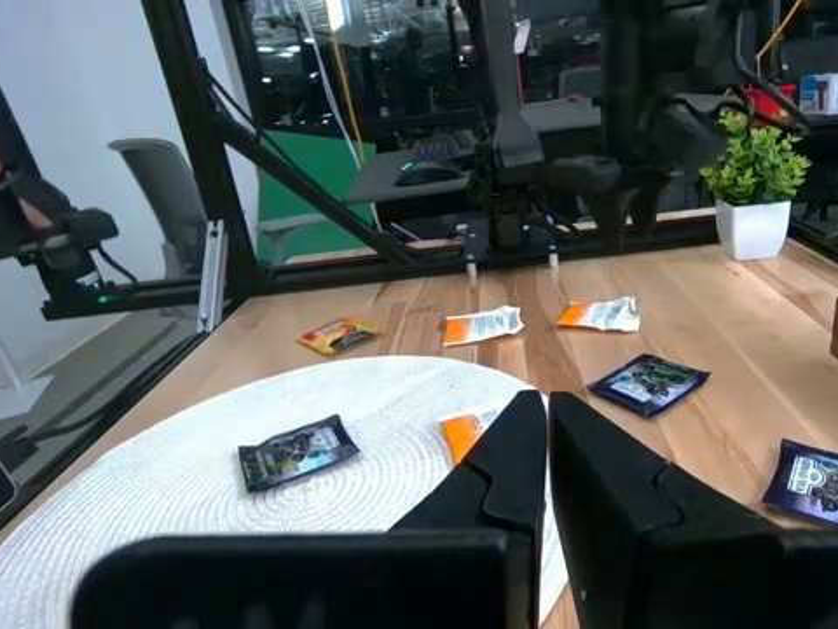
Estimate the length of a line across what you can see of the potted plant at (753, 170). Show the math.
Physical size ≈ 14.9 cm
Edges: (727, 252), (768, 126)
Size in the image = √((768 - 727)² + (252 - 126)²) = 133 px
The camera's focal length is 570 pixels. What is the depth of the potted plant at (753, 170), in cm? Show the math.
Depth = focal length · physical size / size in the image = 570 · 14.9 / 133 = 63.9 cm
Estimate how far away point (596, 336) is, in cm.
53.3
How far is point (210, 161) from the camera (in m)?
0.684
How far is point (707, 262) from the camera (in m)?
0.678
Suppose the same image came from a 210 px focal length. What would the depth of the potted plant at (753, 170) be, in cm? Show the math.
Depth = focal length · physical size / size in the image = 210 · 14.9 / 133 = 23.5 cm
